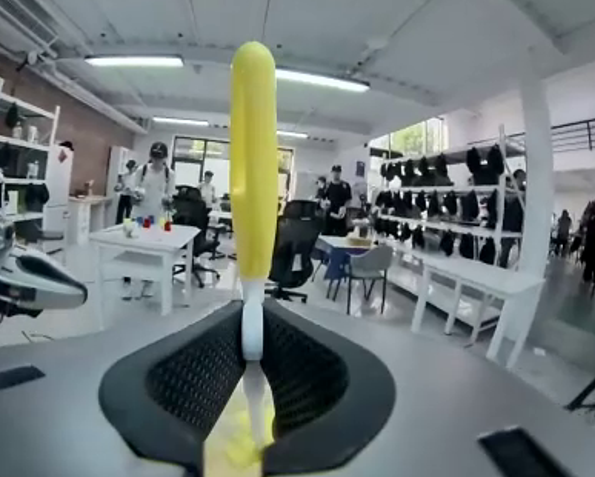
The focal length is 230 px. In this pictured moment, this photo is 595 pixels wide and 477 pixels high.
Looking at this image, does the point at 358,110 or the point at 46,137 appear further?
the point at 358,110

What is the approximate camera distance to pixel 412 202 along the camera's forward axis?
3.020 metres

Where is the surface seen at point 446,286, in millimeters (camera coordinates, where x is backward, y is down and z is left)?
(-3082, 726, -2053)

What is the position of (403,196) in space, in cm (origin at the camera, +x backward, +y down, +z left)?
(-311.0, -53.7, -147.5)

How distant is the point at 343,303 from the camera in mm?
2774

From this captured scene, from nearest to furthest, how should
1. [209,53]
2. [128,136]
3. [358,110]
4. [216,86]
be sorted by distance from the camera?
1. [209,53]
2. [216,86]
3. [358,110]
4. [128,136]

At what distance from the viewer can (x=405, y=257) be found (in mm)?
3967

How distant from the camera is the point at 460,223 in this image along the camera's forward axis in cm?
233.8

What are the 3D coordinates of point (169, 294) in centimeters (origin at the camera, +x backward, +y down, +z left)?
(-141.3, 39.9, 81.9)

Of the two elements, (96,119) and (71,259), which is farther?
(96,119)

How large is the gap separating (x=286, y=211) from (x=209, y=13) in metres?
2.097

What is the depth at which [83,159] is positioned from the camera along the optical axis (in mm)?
3078

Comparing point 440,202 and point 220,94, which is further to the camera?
point 220,94

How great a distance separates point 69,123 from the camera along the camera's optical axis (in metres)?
2.450

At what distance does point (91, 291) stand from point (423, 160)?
403.2cm

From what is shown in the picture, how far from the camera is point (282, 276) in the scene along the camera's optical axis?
2228 millimetres

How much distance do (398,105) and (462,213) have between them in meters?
2.212

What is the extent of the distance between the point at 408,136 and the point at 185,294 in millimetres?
5505

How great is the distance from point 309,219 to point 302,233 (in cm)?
14.6

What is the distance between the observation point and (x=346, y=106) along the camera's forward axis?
3685 millimetres

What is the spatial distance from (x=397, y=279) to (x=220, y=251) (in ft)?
9.421

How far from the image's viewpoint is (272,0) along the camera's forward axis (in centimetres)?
135.7

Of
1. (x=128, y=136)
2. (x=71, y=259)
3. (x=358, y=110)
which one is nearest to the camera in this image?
(x=71, y=259)
